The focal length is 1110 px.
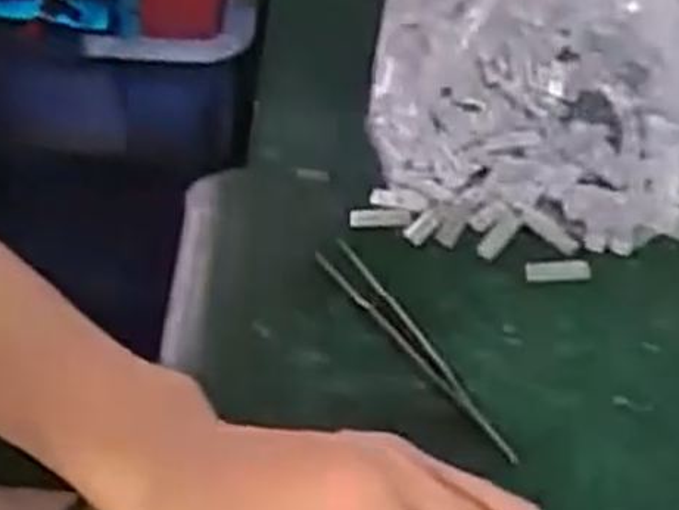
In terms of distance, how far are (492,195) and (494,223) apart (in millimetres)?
13

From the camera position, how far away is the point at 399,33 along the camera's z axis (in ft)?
1.687

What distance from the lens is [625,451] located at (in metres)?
0.419

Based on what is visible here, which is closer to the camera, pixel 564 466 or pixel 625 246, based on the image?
pixel 564 466

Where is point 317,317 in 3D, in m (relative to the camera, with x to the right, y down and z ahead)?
(-0.009, 0.025, 0.438)

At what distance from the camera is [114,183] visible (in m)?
0.799

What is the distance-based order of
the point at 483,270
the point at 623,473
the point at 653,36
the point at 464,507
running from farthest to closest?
the point at 653,36 → the point at 483,270 → the point at 623,473 → the point at 464,507

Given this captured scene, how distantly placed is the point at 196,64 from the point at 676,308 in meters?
0.375

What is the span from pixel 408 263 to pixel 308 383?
0.066 meters

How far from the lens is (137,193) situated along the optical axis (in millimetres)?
803

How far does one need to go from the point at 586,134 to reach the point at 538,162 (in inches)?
1.23

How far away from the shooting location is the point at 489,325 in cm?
44.7

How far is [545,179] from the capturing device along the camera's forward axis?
1.598ft

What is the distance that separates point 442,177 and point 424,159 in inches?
0.48

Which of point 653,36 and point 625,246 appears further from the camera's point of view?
point 653,36

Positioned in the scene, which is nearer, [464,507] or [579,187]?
[464,507]

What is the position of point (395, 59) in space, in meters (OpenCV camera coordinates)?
(0.026, -0.091, 0.515)

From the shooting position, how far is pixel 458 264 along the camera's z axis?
465 mm

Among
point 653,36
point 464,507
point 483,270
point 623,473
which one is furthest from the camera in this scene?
point 653,36

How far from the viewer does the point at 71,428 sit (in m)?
0.362

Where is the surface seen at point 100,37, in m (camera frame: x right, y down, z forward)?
(-0.153, -0.140, 0.708)

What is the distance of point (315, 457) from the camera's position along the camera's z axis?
1.122 ft

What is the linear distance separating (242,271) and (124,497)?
0.434 feet
